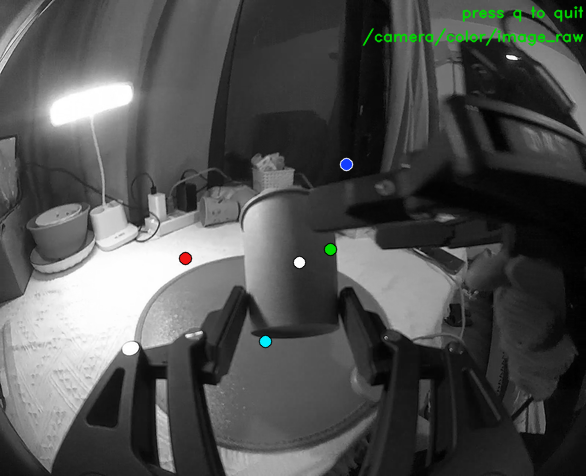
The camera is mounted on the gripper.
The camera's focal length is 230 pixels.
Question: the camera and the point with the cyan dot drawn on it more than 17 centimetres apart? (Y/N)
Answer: Y

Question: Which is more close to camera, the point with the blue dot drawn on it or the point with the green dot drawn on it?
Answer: the point with the green dot drawn on it

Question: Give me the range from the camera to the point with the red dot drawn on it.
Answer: approx. 37.1 centimetres

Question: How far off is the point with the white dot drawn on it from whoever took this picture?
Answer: approx. 11.4 centimetres

